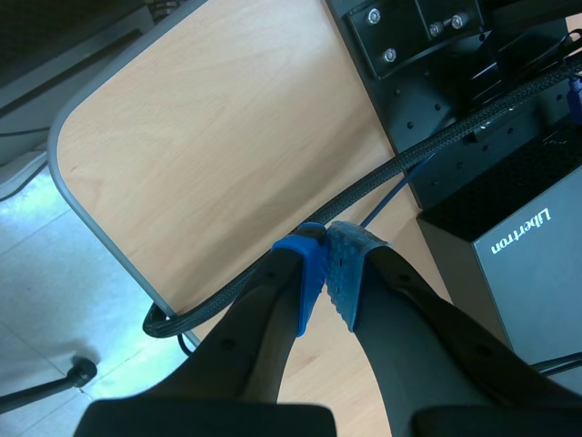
By my estimate, the black box located at (509,264) is 287 mm from the camera.
Point (485,47) sits 250 mm from the camera.
In this image, the depth of point (45,309) is roughly 1069 mm.
From the camera's viewpoint, the farther of point (113,285) and point (35,157) is point (113,285).
The estimated depth of point (381,66) from the camera is 277 mm.
By my estimate, point (7,340) is 1072 mm from the camera.
The z-distance from the camera to point (410,304) is 81 mm.
